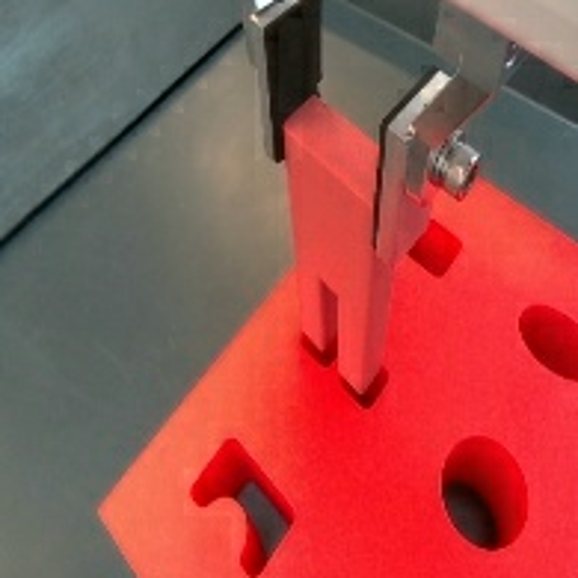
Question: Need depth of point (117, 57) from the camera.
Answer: around 0.374 m

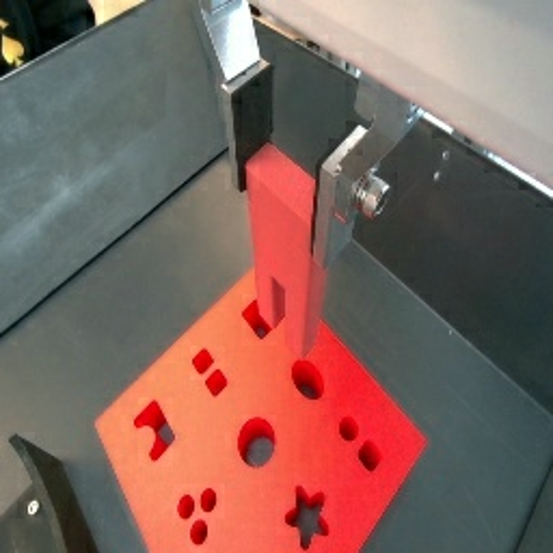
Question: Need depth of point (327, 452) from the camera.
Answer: around 0.307 m

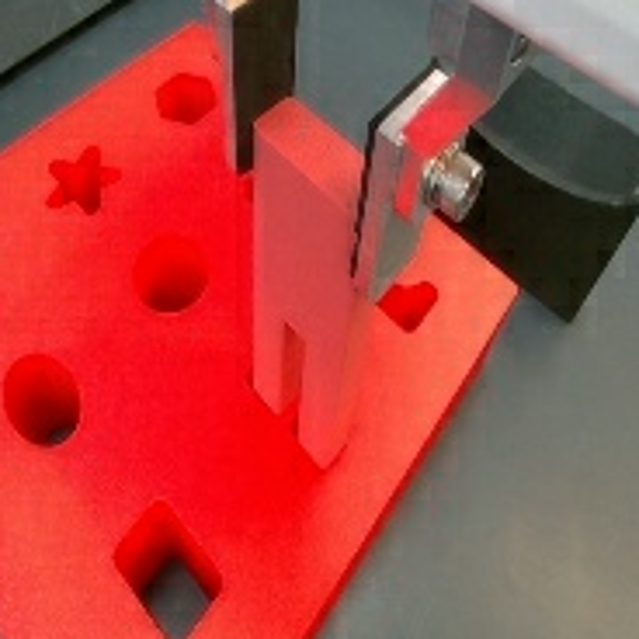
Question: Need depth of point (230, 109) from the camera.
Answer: around 0.140 m

